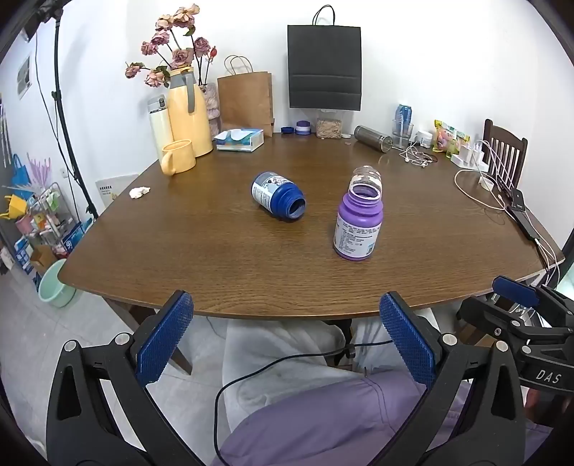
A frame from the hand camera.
Suppose the lens is sharp at the distance of the yellow mug. Is the purple bottle at (359, 215) blurry from being in front of the focus or behind the focus? Answer: in front of the focus
Suppose the robot wants the yellow mug to leave its view as fast as possible. Should it rotate the camera right or left? Answer: right
Suppose a coordinate system puts the blue bottle at (273, 191) at a lower x than the yellow mug. Toward which image side, right or left, does x increase? Answer: left
